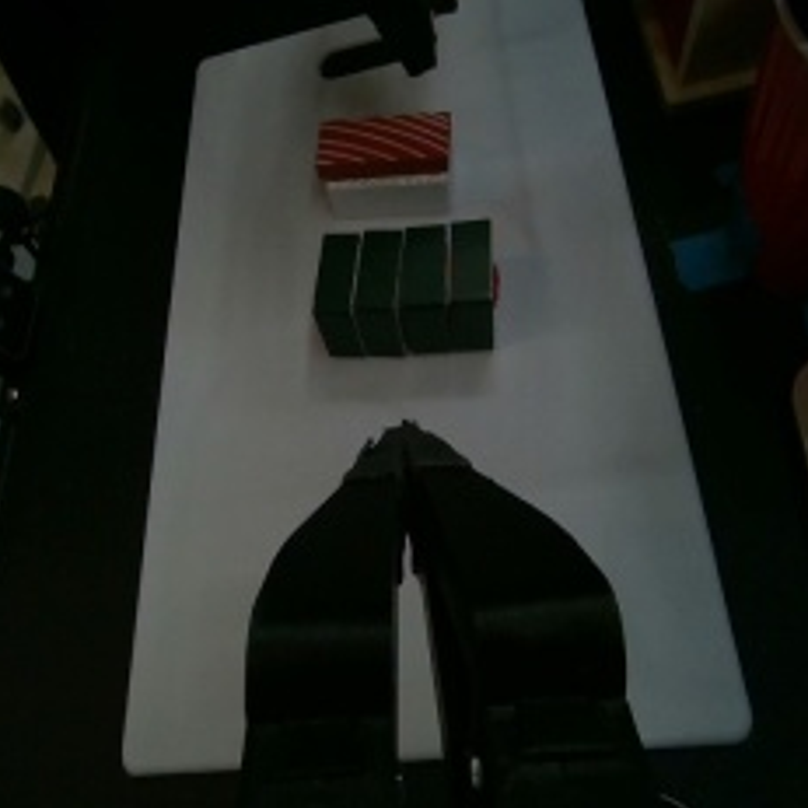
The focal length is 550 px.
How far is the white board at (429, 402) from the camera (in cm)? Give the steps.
Actual span ≈ 27.4 cm
Edge pixels: (156, 467), (663, 348)
Span in pixels = √((663 - 156)² + (467 - 348)²) = 521 px
Distance from the camera = focal length · actual span / span in pixels = 550 · 27.4 / 521 = 28.9 cm
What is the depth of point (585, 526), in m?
0.251
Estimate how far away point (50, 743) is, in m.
0.265
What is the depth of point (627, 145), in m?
0.323
